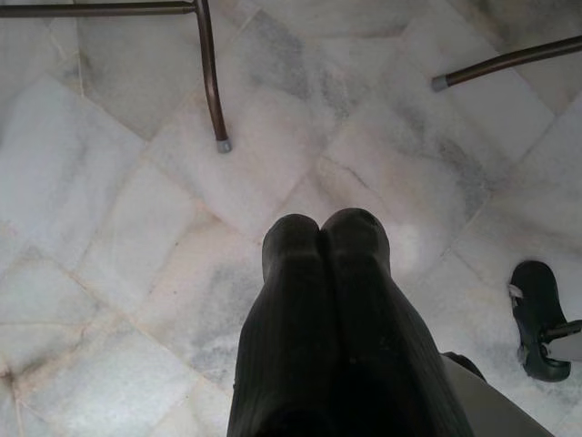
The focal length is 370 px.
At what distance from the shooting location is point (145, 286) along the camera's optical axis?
2.074ft

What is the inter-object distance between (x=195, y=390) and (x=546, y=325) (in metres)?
0.557

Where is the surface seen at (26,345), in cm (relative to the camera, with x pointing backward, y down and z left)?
(-63.2, 21.9, 45.9)

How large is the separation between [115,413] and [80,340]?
0.135 m

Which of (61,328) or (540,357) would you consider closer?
(540,357)

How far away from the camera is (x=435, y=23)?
2.071 feet

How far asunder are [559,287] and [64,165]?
0.861m

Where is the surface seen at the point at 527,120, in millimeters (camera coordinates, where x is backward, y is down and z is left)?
(-613, -162, -388)

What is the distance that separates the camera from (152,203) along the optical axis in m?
0.640

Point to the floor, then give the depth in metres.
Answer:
(110, 228), 0.639 metres

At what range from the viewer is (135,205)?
641 millimetres

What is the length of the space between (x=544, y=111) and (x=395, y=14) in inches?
11.76

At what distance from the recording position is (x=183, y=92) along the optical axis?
2.111 feet

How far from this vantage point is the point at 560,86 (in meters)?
0.614

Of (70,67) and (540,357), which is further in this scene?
(70,67)

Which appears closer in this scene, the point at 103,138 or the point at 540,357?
the point at 540,357

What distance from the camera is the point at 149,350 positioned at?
2.033 feet

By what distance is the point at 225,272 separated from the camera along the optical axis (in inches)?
24.76
